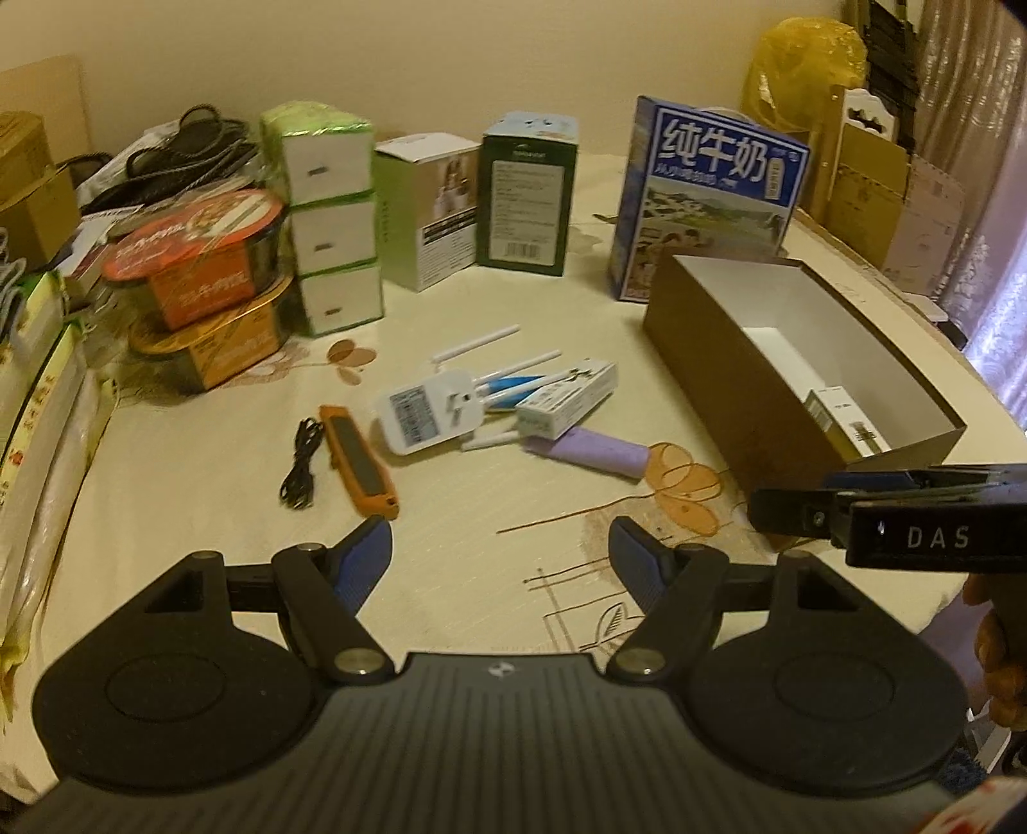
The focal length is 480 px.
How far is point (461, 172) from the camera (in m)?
0.575
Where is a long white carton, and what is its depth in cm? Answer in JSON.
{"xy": [569, 398], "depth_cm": 42.1}
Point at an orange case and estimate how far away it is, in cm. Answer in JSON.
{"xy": [363, 459], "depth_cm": 39.3}
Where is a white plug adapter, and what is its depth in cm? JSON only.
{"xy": [431, 414], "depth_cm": 40.4}
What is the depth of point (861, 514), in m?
0.114
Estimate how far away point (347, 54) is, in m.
0.912
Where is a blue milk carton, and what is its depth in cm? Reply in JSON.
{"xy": [713, 187], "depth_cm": 51.8}
